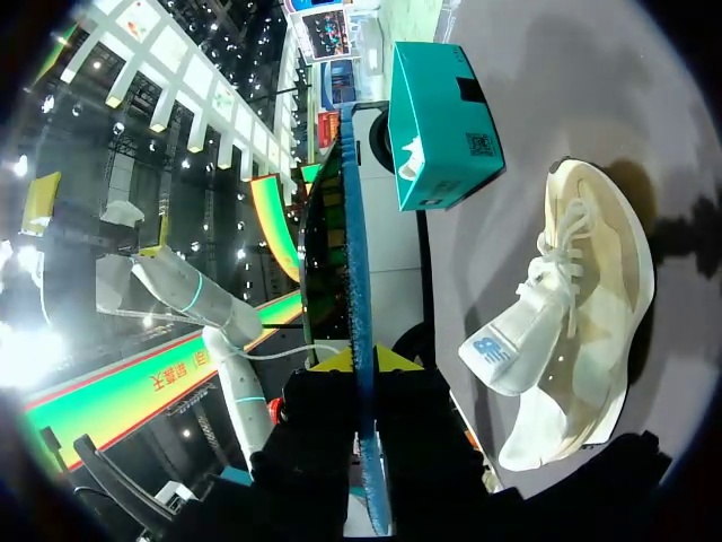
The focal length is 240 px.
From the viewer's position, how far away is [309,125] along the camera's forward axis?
687.1 cm

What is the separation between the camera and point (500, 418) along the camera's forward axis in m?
0.345

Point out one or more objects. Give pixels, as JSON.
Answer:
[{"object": "shoe", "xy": [575, 305]}, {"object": "insole", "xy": [359, 282]}]

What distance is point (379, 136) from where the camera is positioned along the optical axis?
8.616 feet

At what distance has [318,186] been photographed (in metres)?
2.717

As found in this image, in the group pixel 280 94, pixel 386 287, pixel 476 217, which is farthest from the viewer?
pixel 280 94

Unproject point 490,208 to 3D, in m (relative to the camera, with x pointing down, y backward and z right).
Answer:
(-0.096, -0.400, 0.232)

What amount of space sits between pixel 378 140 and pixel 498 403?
2836 mm

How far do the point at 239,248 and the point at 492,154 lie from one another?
24.727 feet

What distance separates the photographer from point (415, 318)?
8.343 ft

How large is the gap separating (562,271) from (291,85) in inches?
374.87

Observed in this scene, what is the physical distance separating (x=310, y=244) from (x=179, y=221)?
428.2 cm

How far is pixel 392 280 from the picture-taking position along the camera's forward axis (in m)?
2.543

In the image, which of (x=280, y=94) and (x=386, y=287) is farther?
(x=280, y=94)

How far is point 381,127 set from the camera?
2629mm

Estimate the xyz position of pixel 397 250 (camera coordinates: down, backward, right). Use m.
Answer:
(-0.104, -2.566, 0.339)

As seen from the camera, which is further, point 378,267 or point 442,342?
point 378,267

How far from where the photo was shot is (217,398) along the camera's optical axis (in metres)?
4.741
